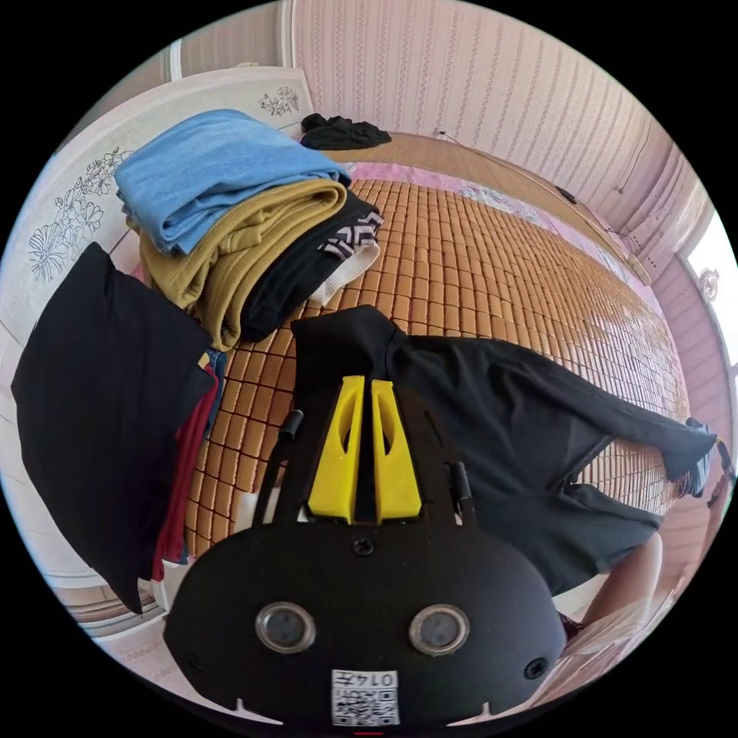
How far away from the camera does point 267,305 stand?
0.213 m

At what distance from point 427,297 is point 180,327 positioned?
0.978ft

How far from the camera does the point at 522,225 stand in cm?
42.6

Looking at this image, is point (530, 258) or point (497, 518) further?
point (530, 258)

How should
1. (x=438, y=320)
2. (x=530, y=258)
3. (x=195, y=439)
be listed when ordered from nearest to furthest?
(x=195, y=439) → (x=438, y=320) → (x=530, y=258)

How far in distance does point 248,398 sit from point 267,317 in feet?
0.321

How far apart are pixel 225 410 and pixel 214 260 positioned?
0.556 ft

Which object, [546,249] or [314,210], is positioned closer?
[314,210]

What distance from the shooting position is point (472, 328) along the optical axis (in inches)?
11.07

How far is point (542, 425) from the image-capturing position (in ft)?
0.732

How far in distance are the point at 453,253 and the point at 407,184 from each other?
33.0 centimetres

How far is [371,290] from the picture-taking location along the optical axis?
0.965 feet

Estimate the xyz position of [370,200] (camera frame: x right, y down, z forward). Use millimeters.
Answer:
(-3, -403, 400)

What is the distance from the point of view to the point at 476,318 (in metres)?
0.290

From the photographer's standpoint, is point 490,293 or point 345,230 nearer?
point 345,230

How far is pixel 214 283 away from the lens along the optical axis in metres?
0.173

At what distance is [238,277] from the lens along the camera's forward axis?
169 mm

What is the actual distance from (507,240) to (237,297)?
546 mm

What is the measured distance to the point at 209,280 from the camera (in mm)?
175

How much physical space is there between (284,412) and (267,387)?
1.56 inches

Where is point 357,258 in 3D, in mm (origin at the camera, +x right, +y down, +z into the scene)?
(-19, -165, 278)

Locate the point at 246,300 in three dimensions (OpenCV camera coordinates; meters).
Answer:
(-0.128, -0.078, 0.193)

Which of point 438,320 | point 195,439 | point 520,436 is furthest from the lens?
point 438,320
